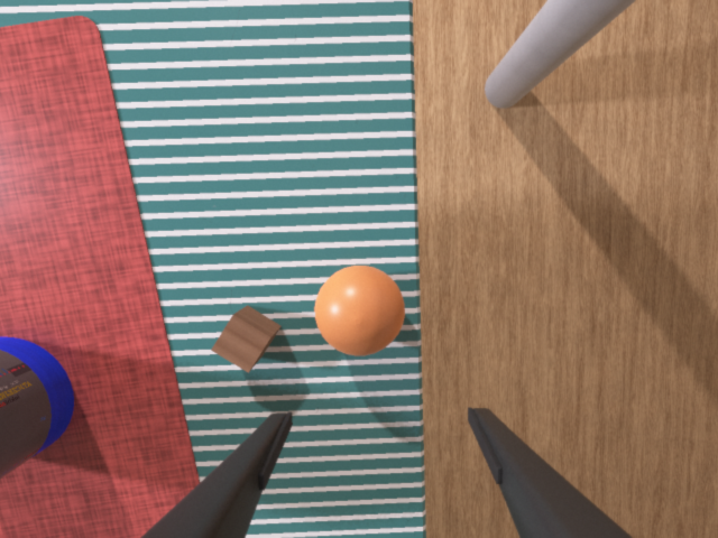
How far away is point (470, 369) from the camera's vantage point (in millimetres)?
986

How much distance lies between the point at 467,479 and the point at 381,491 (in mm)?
953

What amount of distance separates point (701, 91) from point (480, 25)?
0.554 metres

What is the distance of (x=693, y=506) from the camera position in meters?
1.001

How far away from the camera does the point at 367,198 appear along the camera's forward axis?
20.2 centimetres

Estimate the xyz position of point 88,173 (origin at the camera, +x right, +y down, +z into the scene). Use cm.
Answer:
(-13.6, -4.9, 20.6)

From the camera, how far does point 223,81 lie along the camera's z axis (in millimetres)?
199

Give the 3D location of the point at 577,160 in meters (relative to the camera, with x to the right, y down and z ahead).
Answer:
(0.533, -0.263, 0.912)

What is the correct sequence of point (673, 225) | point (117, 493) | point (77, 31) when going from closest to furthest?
point (77, 31) < point (117, 493) < point (673, 225)

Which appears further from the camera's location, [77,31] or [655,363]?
[655,363]

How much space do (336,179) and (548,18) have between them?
0.577 m

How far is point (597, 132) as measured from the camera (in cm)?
90.2

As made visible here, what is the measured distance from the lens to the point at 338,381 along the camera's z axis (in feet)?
0.703

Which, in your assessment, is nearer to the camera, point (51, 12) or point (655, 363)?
point (51, 12)

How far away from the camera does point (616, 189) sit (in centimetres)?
91.5

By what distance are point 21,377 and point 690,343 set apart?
1.274 metres

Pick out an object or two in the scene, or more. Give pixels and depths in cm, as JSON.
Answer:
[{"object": "ball", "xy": [359, 311], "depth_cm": 16.6}, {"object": "cube", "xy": [246, 337], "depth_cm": 19.2}]

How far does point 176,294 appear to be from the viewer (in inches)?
8.37
